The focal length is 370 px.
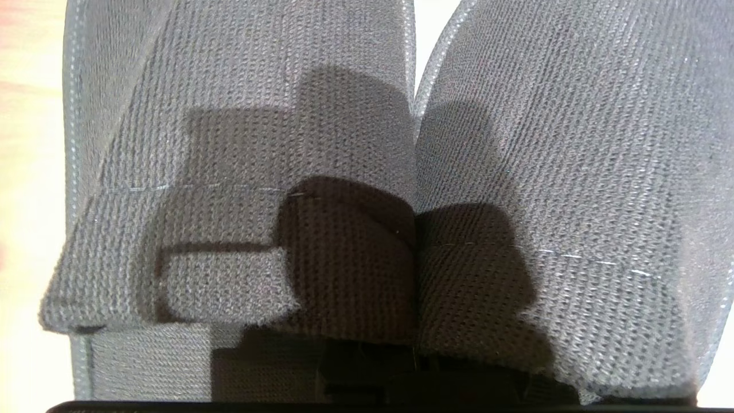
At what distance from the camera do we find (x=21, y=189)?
36.4 centimetres

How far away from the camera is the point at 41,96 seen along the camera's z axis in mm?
358

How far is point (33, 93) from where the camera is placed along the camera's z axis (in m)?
0.36

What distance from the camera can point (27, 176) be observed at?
0.36 metres

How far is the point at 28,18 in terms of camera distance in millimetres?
356

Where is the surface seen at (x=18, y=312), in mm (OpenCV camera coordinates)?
(-352, 107, 368)

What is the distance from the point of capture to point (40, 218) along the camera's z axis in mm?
363

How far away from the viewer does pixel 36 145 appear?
0.36 metres

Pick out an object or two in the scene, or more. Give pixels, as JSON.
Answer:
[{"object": "slippers", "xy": [367, 172]}]

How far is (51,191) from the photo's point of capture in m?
0.36
